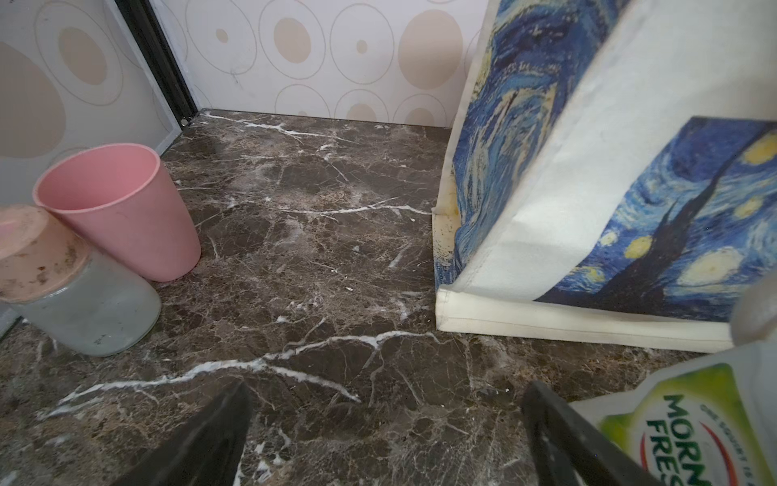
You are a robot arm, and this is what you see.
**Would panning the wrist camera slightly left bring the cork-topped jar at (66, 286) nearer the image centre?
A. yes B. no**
A.

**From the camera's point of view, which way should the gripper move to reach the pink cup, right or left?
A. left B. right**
A.

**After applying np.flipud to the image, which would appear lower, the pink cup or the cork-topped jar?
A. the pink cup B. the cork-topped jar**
A.

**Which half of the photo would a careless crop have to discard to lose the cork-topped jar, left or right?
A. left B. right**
A.

